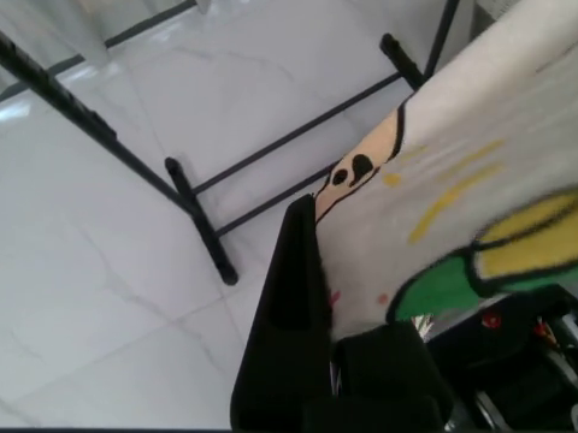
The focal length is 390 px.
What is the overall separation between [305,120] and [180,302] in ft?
1.994

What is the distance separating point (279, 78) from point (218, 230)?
49.1cm

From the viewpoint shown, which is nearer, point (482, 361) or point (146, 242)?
point (482, 361)

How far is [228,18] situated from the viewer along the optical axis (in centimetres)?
125.0

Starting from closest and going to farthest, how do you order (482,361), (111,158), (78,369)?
1. (482,361)
2. (78,369)
3. (111,158)

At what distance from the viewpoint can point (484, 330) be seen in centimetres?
66.6

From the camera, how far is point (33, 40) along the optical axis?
44.96 inches

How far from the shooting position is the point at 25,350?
1.024 m

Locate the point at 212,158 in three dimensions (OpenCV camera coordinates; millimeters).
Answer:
(-221, -169, 1120)

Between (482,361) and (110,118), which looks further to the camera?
(110,118)

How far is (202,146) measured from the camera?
3.721ft

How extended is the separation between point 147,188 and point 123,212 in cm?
9.6

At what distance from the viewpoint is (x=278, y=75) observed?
117.0 cm

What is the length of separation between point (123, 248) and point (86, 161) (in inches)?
12.26

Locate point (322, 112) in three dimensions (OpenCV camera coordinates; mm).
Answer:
(94, -299, 1118)

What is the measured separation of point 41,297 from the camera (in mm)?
1064

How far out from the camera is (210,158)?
112.1 centimetres

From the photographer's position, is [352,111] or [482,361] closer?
[482,361]

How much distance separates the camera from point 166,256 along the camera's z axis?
1.055 meters

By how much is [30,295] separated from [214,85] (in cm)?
80.3

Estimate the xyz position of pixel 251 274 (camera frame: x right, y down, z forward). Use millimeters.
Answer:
(-99, 151, 1015)

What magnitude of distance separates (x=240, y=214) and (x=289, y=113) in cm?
32.9

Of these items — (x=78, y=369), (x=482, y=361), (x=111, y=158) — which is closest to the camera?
(x=482, y=361)
